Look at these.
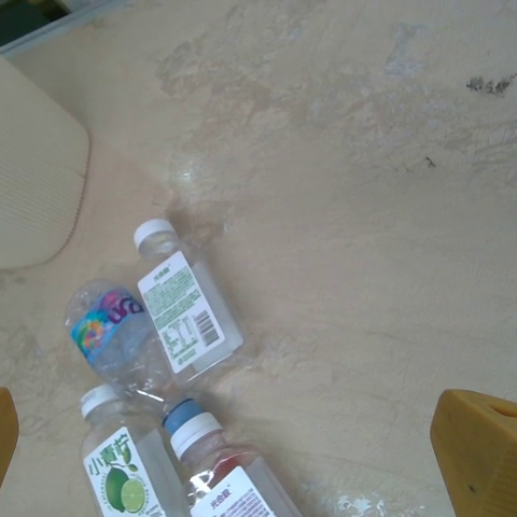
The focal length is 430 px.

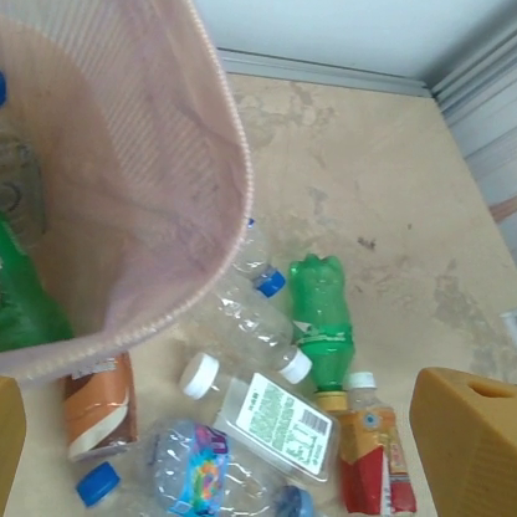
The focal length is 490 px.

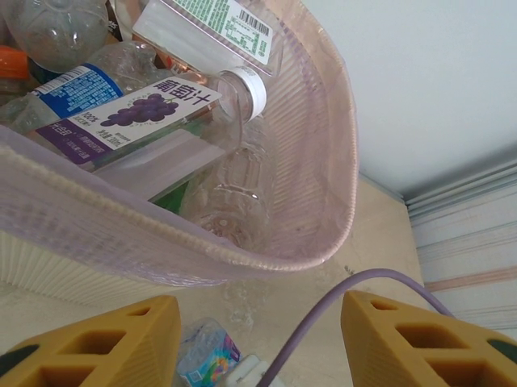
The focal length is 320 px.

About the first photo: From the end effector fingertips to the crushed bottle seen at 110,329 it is 0.297 m.
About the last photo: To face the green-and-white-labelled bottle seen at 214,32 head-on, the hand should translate 0.032 m to the left and 0.076 m up.
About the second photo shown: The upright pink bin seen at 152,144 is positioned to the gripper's left.
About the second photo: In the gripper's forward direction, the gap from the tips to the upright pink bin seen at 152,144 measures 0.179 m.
